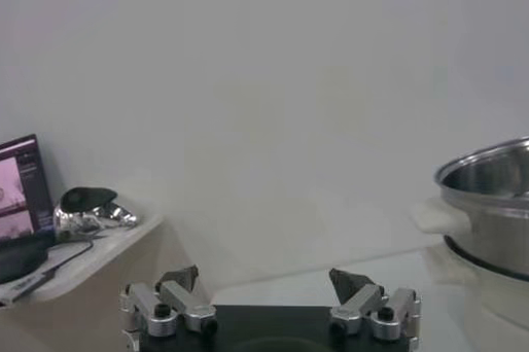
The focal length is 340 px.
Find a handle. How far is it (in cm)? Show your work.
Position in the image: (438, 218)
Endpoints: (410, 213), (469, 218)
Span in pixels = √((469 - 410)² + (218 - 213)²) = 59 px
Real span ≈ 6.0 cm
Depth = focal length × real span / span in pixels = 340 × 6.0 / 59 = 34.6 cm
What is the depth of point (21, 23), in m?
0.792
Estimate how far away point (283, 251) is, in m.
0.767
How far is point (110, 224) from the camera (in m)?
0.738
